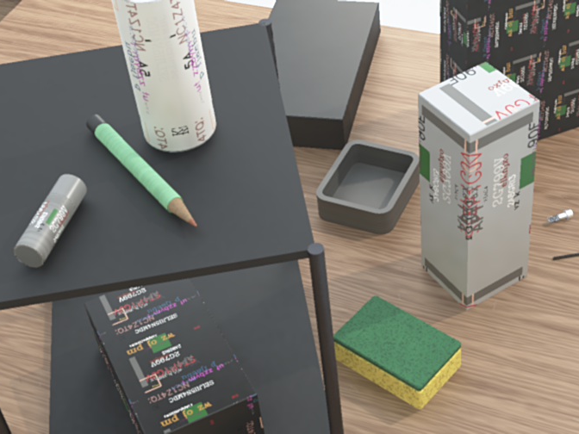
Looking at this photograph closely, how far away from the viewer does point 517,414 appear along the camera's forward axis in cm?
92.8

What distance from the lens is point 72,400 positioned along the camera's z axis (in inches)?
38.41

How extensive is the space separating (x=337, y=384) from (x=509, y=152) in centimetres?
25.2

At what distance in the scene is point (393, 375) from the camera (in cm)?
93.4

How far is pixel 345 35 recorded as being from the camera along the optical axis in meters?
1.278

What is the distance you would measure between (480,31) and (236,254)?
0.444m

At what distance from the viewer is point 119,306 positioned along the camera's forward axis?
3.170 ft

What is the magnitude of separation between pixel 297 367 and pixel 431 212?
18.3 centimetres

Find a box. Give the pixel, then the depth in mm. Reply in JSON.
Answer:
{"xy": [476, 182], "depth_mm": 912}

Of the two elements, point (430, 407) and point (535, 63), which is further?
point (535, 63)

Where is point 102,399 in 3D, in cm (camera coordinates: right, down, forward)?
(-16.4, 16.0, 97.4)

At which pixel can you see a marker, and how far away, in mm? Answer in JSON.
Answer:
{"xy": [139, 168], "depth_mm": 774}

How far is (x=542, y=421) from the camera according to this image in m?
0.920

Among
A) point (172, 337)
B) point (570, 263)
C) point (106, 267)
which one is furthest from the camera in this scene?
point (570, 263)

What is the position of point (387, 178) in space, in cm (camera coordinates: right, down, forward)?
(10.2, -4.0, 115.3)

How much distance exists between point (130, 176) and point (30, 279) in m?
0.110

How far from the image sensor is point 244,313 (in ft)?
3.382

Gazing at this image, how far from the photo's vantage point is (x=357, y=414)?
944mm

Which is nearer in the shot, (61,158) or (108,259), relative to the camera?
(108,259)
